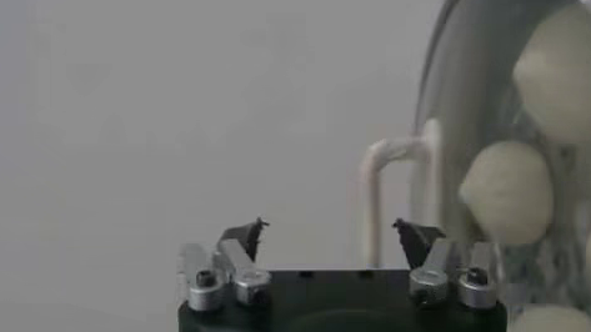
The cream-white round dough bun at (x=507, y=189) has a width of 2.3 in.
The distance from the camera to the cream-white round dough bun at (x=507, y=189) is 10.4 in.
